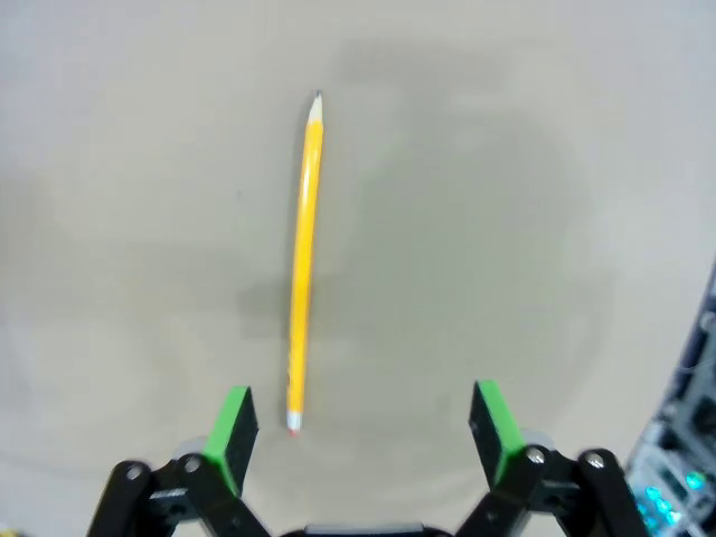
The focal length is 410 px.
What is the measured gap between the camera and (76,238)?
172 mm

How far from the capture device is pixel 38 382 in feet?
0.66

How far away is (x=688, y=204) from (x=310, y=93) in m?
0.24

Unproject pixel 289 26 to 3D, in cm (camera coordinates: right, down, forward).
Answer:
(-2.9, -10.9, 14.9)

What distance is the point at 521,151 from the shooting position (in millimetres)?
178

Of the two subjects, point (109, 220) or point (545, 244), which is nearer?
point (109, 220)

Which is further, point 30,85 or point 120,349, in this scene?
point 120,349

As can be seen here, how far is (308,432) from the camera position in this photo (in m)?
0.23

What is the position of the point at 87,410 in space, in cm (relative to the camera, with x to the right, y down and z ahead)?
(-17.3, 8.3, 21.0)

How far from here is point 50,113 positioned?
147 mm

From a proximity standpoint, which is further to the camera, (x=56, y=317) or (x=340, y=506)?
(x=340, y=506)

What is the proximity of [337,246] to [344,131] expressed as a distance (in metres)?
0.05

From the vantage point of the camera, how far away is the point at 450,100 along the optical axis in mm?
167

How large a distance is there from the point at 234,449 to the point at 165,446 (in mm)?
147

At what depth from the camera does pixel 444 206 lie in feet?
0.61

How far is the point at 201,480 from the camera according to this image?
9.4 cm

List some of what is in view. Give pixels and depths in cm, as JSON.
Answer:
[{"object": "yellow pencil", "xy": [303, 257], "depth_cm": 18.4}]

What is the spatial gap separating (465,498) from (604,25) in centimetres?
32.3
